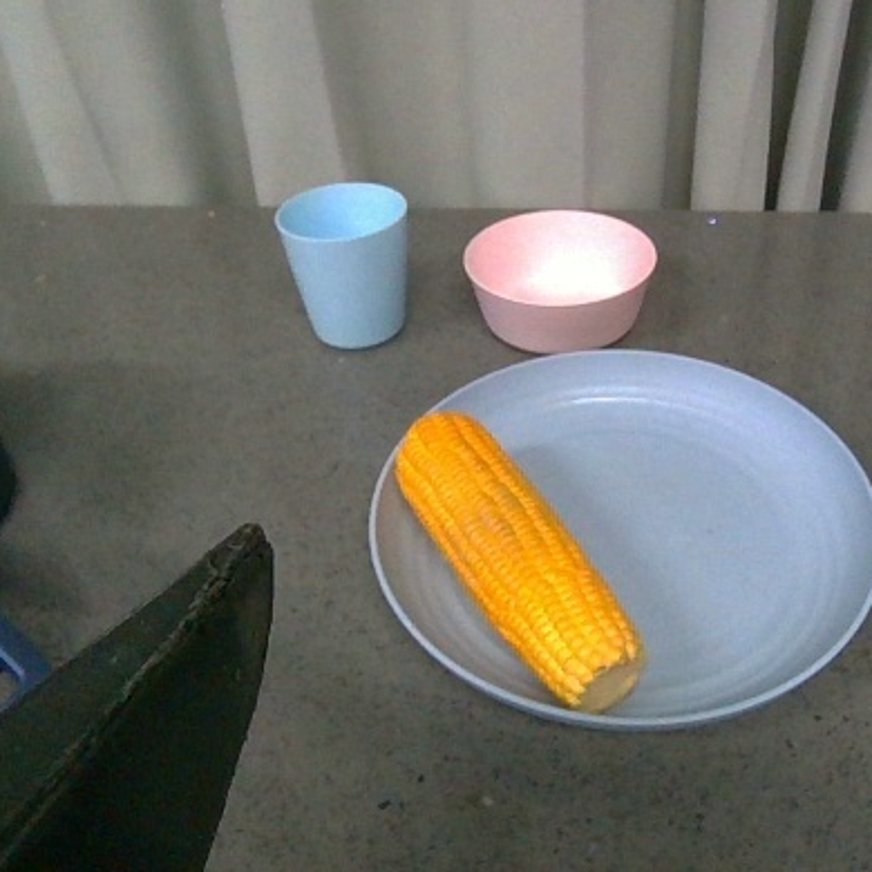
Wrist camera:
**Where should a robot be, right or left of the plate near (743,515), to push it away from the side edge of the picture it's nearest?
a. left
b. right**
b.

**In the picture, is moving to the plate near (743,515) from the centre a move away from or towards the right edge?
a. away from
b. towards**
b.

